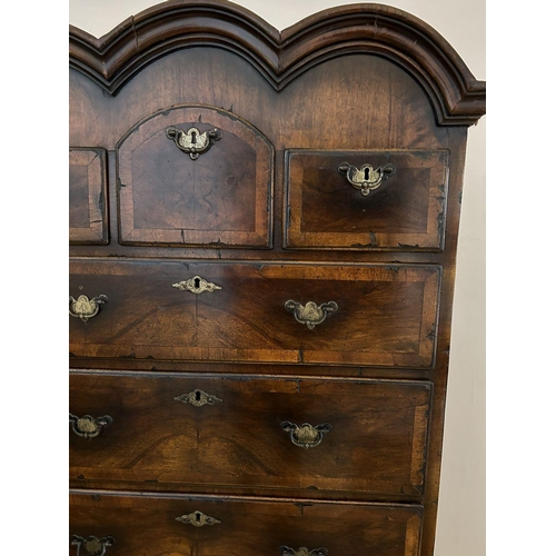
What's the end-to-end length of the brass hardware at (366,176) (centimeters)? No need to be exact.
9
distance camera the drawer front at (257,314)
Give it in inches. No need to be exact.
49
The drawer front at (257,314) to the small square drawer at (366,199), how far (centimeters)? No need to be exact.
27
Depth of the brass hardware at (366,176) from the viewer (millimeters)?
1186
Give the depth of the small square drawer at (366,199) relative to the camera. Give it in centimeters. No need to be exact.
120
